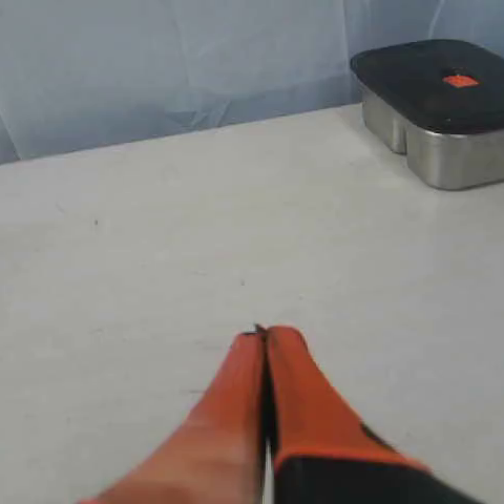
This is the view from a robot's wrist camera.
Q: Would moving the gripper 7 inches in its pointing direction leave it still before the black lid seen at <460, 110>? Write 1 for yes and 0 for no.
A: 1
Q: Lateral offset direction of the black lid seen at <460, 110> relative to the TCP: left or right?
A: Should be right.
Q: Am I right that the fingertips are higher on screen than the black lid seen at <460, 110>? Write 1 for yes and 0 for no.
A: 0.
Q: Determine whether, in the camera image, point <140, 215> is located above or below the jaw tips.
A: In the camera image, point <140, 215> is above the jaw tips.
